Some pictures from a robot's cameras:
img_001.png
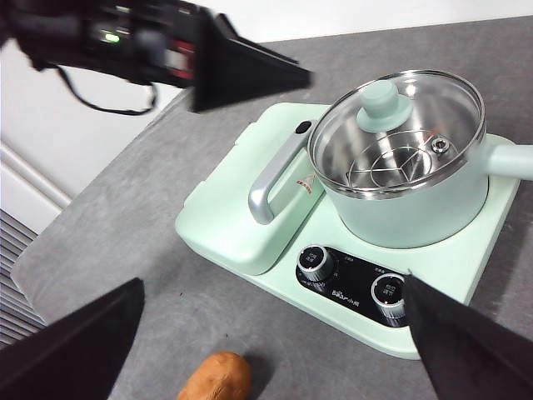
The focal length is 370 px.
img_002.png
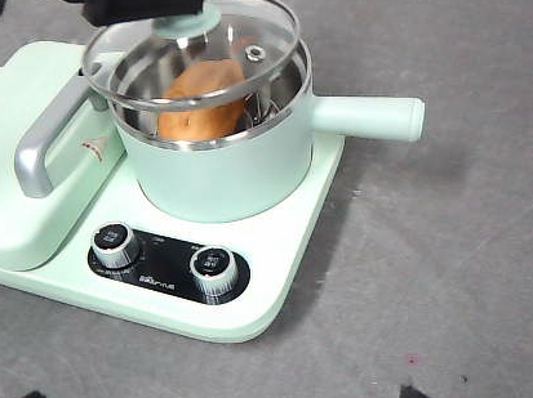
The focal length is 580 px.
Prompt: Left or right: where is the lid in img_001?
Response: right

